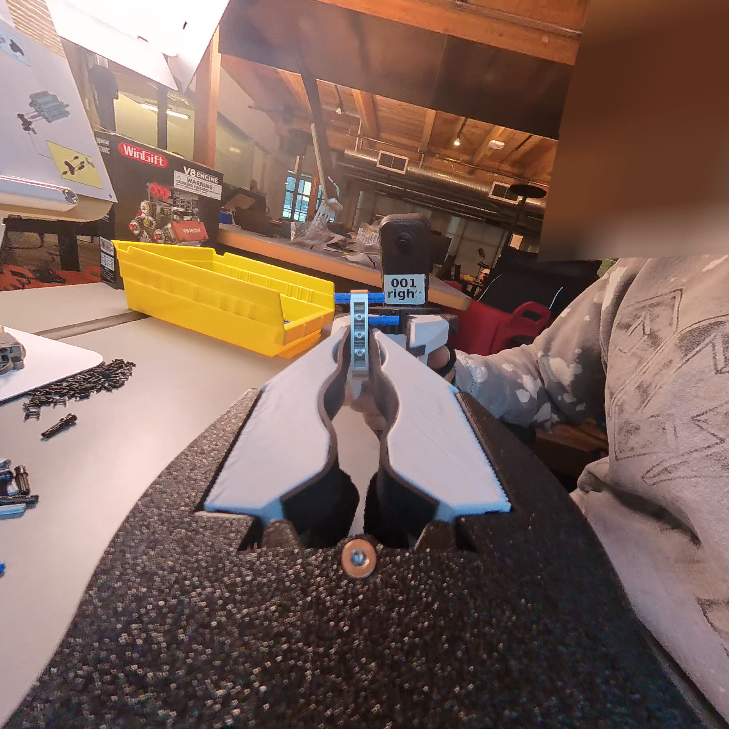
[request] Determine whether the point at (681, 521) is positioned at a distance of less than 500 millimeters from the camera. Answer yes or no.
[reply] yes
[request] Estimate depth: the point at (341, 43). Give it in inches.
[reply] 135.7 inches
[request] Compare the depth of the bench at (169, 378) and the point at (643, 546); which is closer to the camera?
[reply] the point at (643, 546)
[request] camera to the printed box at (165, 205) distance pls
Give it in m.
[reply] 0.571 meters
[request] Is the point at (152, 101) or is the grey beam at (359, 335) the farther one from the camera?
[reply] the point at (152, 101)
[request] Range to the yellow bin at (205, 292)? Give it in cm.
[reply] 44.0 centimeters
